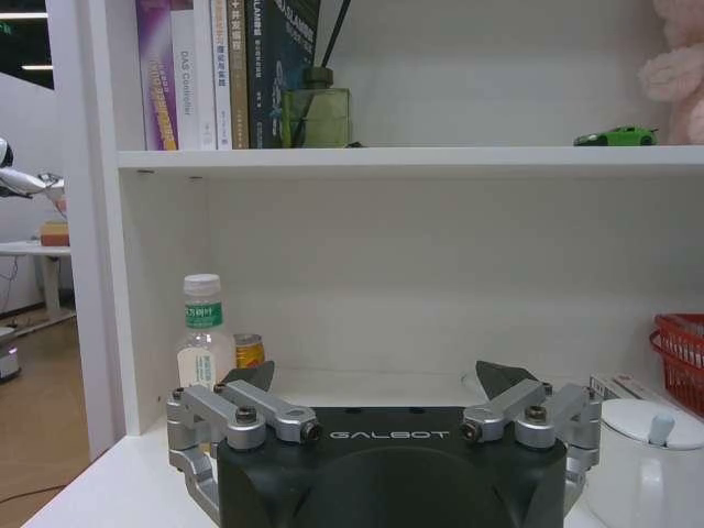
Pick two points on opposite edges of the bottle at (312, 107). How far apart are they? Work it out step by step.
True size ≈ 8.7 cm
Opposite edges: (283, 107), (349, 107)
Size in the image = 349 - 283 = 66 px
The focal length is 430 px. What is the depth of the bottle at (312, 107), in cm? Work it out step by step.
Depth = focal length * true size / size in the image = 430 * 8.7 / 66 = 56.7 cm
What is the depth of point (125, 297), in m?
0.51
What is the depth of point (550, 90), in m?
0.65
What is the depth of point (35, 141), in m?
3.80
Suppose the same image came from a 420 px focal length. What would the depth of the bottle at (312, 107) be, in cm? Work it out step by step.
Depth = focal length * true size / size in the image = 420 * 8.7 / 66 = 55.4 cm
